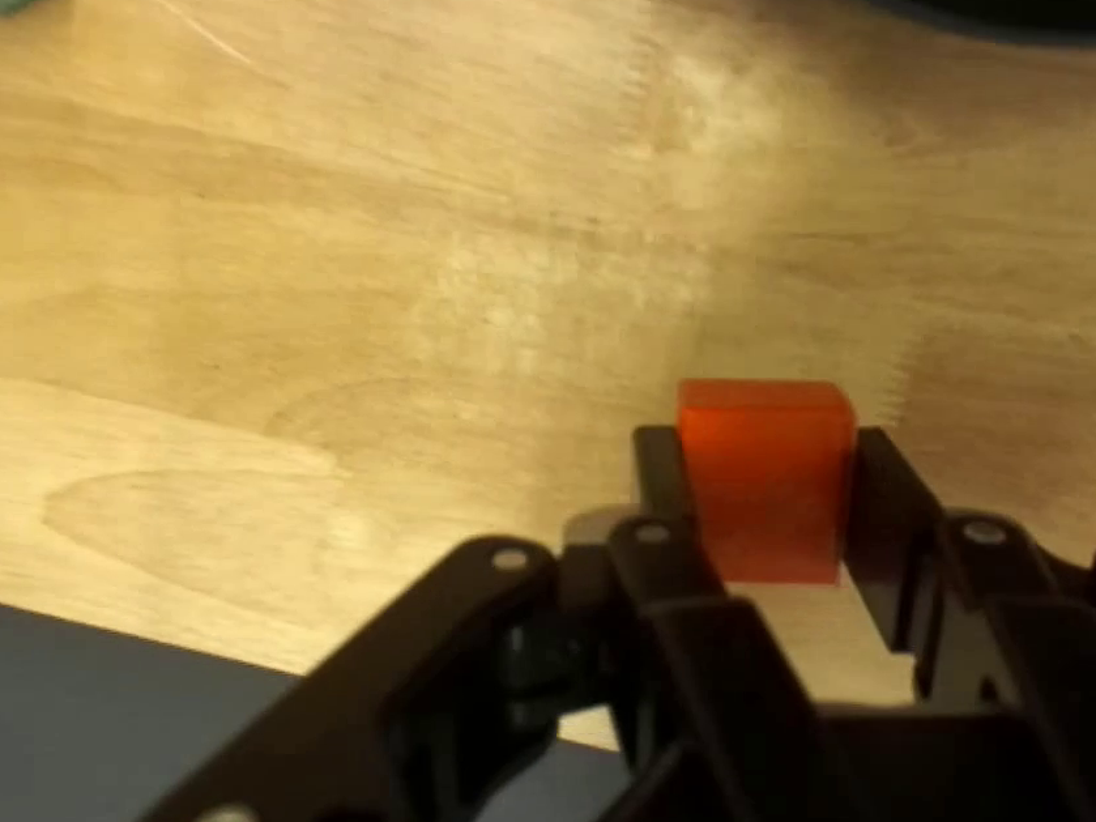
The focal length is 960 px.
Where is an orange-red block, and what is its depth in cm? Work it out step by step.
Location: (763, 426)
Opposite edges: (762, 582), (767, 381)
Apparent size = √((767 - 762)² + (582 - 381)²) = 201 px
Actual size ≈ 3.6 cm
Distance from the camera = focal length × actual size / apparent size = 960 × 3.6 / 201 = 17.2 cm
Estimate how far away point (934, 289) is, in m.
0.238
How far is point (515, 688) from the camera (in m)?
0.117
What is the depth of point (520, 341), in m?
0.251
